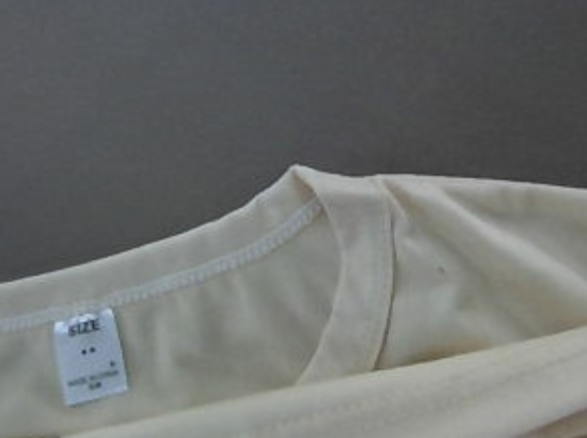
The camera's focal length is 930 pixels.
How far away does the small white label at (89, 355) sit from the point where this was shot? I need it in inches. approx. 11.3 in
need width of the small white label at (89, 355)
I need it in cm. approx. 2.1 cm
